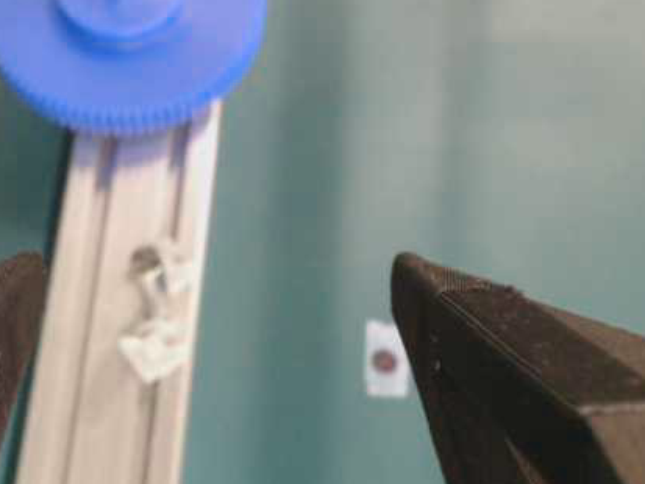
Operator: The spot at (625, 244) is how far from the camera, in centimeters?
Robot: approx. 44.6 centimeters
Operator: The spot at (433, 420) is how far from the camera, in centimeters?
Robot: approx. 14.8 centimeters
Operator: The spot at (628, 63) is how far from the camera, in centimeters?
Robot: approx. 49.6 centimeters
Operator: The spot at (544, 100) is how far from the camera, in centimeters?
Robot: approx. 47.8 centimeters
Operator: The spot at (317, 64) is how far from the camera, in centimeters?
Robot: approx. 47.2 centimeters
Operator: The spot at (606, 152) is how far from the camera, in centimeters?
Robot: approx. 46.8 centimeters
